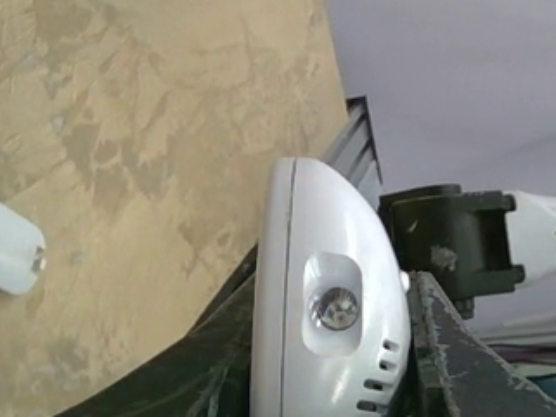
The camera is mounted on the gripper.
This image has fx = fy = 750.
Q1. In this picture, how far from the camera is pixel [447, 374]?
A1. Around 3.6 inches.

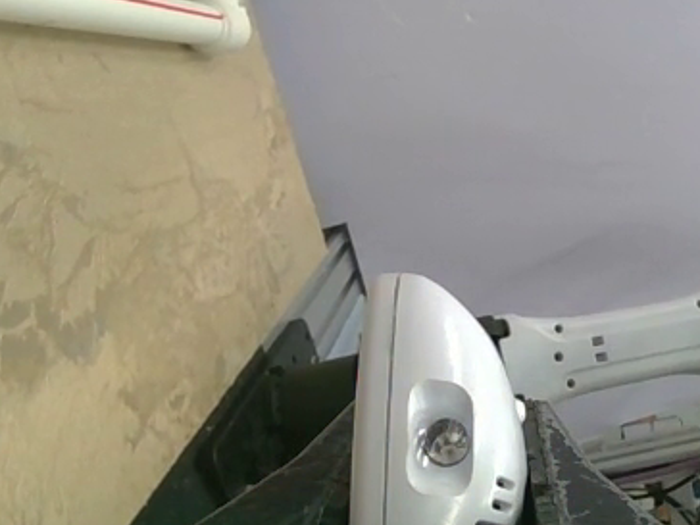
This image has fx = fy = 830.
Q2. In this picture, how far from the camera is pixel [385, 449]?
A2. Around 3.5 inches.

